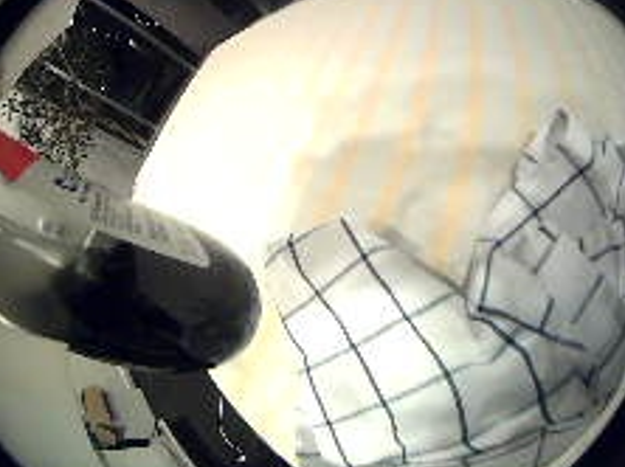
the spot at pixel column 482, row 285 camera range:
136 mm
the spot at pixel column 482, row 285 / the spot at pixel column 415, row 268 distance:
56 mm
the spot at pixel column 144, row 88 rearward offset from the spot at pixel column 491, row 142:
2256 mm
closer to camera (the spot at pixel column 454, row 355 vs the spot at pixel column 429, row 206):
the spot at pixel column 454, row 355
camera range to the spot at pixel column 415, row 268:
153 mm
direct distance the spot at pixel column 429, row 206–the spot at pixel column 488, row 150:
87 mm
